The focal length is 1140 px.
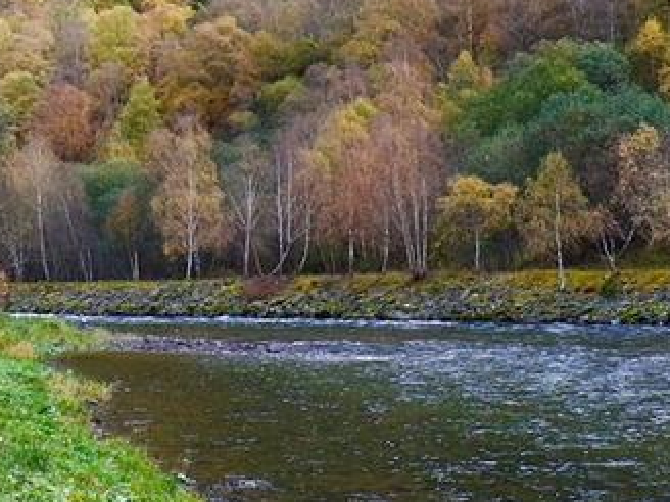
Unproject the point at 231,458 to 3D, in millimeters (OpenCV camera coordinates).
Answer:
(-1738, 3455, 19023)

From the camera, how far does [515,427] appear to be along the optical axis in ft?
73.5

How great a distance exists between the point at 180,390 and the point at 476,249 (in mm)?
47180

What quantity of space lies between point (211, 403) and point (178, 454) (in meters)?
7.13

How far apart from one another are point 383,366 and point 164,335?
21879 millimetres

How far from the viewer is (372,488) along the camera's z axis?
644 inches

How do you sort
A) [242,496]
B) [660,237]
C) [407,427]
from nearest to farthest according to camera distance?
[242,496]
[407,427]
[660,237]

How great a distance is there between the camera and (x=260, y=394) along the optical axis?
91.7ft

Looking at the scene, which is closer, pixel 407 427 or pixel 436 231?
pixel 407 427

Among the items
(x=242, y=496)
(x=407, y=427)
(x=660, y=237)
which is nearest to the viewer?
(x=242, y=496)

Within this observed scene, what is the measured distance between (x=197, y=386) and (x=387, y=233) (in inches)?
2050

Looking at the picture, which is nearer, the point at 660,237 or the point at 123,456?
the point at 123,456

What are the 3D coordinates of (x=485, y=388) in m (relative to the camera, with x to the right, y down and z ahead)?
(3.51, 3.37, 29.22)

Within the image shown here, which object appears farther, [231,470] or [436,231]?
[436,231]

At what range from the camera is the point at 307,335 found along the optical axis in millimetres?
53924

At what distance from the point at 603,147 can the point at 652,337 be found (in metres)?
32.7

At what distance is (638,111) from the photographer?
3174 inches

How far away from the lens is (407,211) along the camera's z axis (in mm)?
81592

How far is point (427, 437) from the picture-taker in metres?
21.0

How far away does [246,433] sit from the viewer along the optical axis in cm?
2162

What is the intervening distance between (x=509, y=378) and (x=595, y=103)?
5396 cm

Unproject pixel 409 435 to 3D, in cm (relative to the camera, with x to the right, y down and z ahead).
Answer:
(125, 332, 2117)

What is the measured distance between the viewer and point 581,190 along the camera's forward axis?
3024 inches
